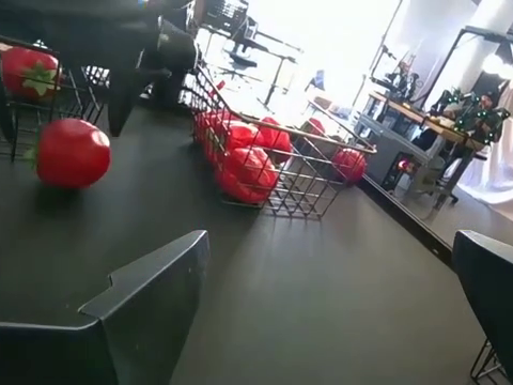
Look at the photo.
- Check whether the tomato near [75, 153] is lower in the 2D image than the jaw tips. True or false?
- false
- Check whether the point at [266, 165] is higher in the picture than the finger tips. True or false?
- true
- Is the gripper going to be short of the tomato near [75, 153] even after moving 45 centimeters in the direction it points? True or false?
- false
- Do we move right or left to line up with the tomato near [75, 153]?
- left
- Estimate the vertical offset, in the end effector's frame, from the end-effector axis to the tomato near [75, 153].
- down 2.5 centimeters
